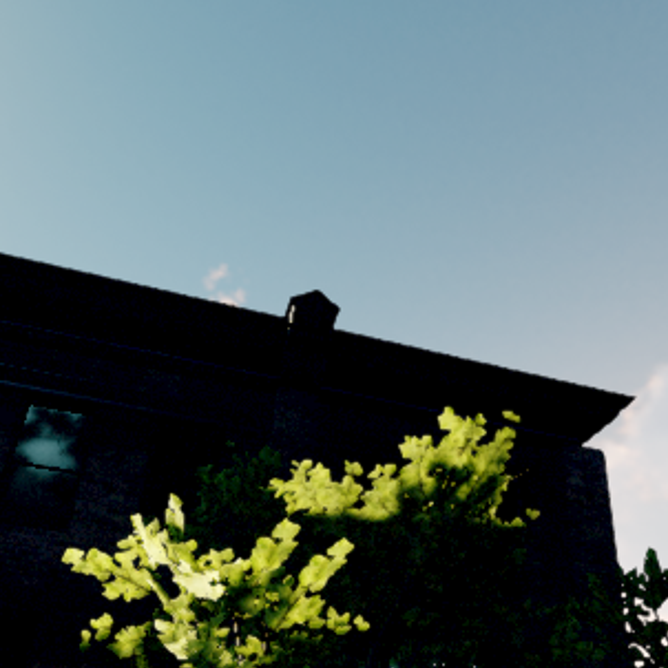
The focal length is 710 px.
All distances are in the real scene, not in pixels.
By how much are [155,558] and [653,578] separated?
5818mm

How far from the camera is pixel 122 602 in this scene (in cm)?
874

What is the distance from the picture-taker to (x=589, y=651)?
760 cm

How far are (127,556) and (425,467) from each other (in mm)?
2701

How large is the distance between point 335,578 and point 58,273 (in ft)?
23.1

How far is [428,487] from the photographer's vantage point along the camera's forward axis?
6237 millimetres

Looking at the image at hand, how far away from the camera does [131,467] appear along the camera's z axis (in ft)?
33.0

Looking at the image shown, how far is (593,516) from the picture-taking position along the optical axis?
11230 mm

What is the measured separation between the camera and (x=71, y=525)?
30.8ft

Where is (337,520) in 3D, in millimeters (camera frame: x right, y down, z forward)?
(40, 1677, 6003)

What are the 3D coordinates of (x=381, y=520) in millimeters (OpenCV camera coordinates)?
(437, 1719, 6139)

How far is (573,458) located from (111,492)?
7502 millimetres

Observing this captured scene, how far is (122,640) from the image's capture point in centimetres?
553

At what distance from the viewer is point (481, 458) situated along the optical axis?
637 centimetres

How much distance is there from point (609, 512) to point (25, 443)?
9.16 meters

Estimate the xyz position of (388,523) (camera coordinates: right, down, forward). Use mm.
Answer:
(499, 1747, 6164)

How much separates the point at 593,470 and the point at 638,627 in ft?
12.7

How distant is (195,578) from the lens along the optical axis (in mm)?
4313
